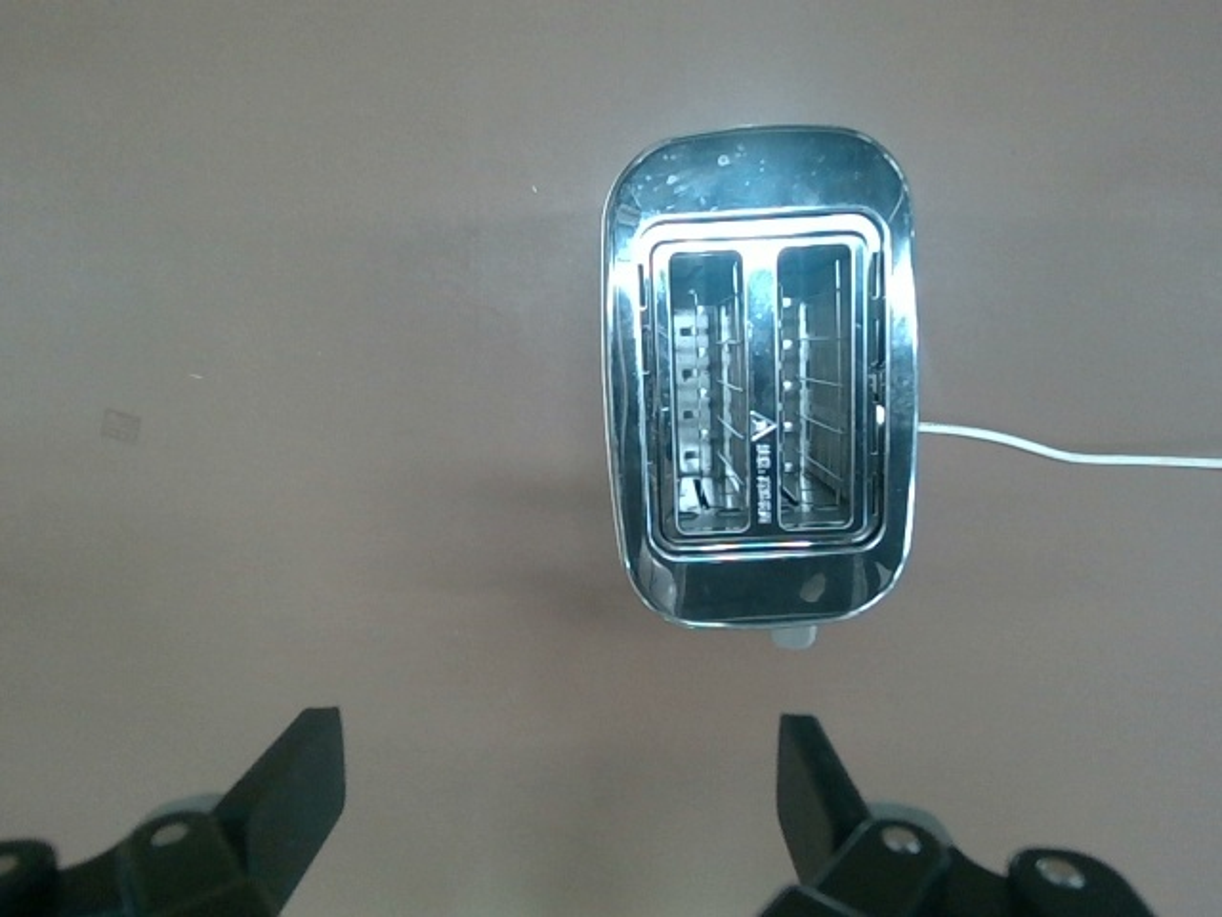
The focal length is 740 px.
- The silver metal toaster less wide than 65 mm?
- no
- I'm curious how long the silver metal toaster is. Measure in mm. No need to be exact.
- 246 mm
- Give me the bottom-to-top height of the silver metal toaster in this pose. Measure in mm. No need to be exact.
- 183 mm
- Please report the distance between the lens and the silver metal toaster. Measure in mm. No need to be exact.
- 359 mm
